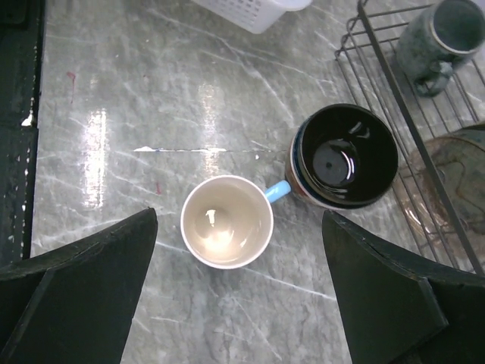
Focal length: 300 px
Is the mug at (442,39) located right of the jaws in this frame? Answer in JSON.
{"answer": true}
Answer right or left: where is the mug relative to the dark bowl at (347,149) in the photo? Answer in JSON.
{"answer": "right"}
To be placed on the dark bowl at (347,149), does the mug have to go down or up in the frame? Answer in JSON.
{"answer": "down"}
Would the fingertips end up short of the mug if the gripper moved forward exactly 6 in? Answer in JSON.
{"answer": true}
